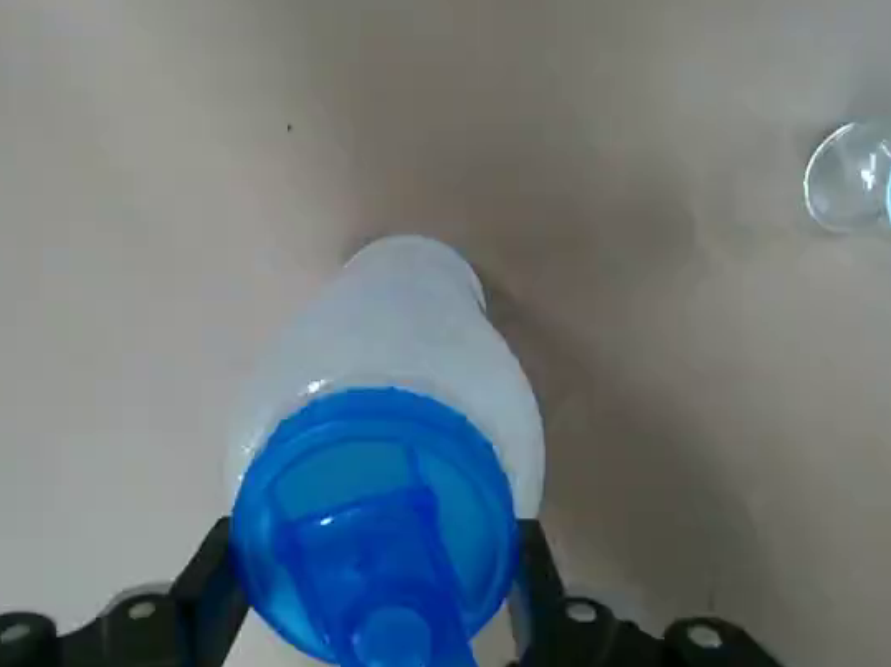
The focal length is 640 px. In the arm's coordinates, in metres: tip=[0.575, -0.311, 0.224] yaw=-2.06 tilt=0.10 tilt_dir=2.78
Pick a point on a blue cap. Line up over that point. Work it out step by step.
Blue cap: pixel (371, 535)
Spot straight below the gripper: (382, 543)
Error right in the image ≈ 0.000 m
Error up in the image ≈ 0.018 m
Image right, in the arm's axes = (cos(yaw), sin(yaw)) = (cos(-2.06), sin(-2.06)) = (-0.470, -0.883)
Image up, in the arm's axes = (-sin(yaw), cos(yaw)) = (0.883, -0.470)
Move = error right × image right + error up × image up = 0.000 × (-0.470, -0.883) + 0.018 × (0.883, -0.470) = (0.016, -0.008) m
Target = tip + move = (0.575, -0.311) + (0.016, -0.008) = (0.591, -0.319) m
Length of the move = √(0.016² + (-0.008)²) = 0.018 m
Lined up before moving (within 0.02 m)? 0.018 < 0.02, so yes
